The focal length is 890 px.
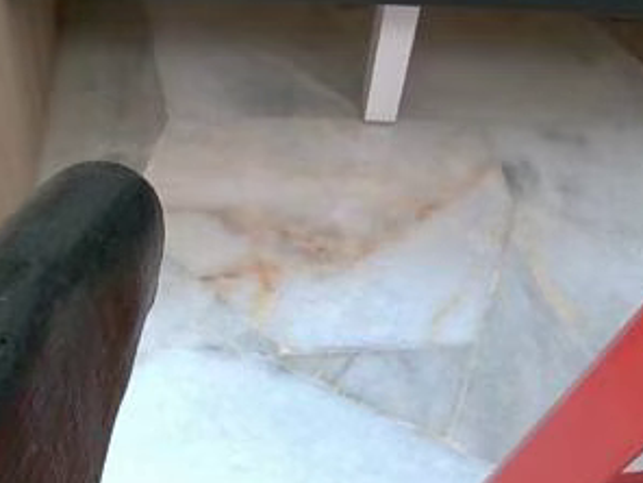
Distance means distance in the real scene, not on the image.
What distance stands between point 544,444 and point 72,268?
1.388 feet

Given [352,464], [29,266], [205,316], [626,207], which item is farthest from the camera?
[626,207]

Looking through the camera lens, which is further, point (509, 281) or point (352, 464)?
point (509, 281)

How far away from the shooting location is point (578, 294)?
88.3cm

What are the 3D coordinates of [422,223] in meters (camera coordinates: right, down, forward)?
(0.105, -0.020, 0.925)

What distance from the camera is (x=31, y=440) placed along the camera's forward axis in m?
0.07

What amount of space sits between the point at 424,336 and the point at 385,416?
96 millimetres

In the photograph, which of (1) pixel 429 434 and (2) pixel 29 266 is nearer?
(2) pixel 29 266

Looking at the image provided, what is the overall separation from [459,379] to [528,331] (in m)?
0.10

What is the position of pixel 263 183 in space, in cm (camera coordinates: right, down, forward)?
(-6.1, -6.2, 93.6)

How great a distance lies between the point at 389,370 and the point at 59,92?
1.602ft

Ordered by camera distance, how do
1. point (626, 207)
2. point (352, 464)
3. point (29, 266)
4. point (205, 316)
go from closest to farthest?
point (29, 266)
point (352, 464)
point (205, 316)
point (626, 207)

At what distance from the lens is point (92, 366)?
3.26 inches

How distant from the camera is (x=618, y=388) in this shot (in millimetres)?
398

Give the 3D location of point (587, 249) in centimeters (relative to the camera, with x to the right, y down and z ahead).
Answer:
(28.2, 0.7, 92.9)

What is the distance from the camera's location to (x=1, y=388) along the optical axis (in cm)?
6.5

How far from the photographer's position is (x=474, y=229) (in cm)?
92.9

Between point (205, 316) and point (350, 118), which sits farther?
point (350, 118)

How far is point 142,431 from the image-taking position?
2.389ft

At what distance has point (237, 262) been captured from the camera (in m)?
0.86

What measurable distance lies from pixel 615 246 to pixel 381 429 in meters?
0.36

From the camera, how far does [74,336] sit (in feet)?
0.25

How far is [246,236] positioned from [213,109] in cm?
19.6
